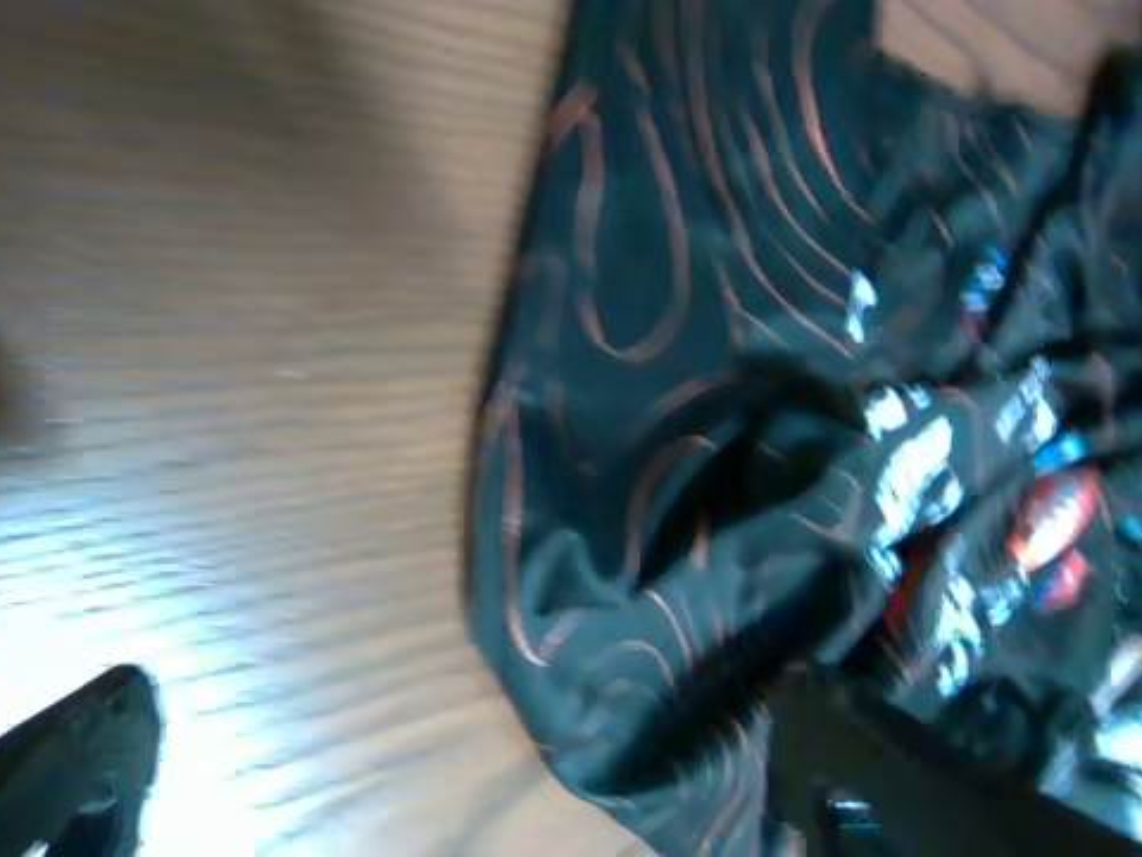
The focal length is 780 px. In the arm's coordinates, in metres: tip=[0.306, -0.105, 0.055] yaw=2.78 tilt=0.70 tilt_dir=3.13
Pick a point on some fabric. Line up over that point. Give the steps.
Fabric: pixel (852, 408)
Where the gripper would land: (243, 538)
Offset right in the image ≈ 0.186 m
Offset up in the image ≈ 0.007 m
Image right, in the arm's axes = (cos(yaw), sin(yaw)) = (cos(2.78), sin(2.78)) = (-0.935, 0.354)
Image up, in the arm's axes = (-sin(yaw), cos(yaw)) = (-0.354, -0.935)
Move = offset right * image right + offset up * image up = 0.186 * (-0.935, 0.354) + 0.007 * (-0.354, -0.935) = (-0.176, 0.059) m
New position = tip + move = (0.306, -0.105) + (-0.176, 0.059) = (0.130, -0.046) m
Length of the move = sqrt((-0.176)^2 + 0.059^2) = 0.186 m
Lined up before moving (within 0.02 m)? 0.186 >= 0.02, so no
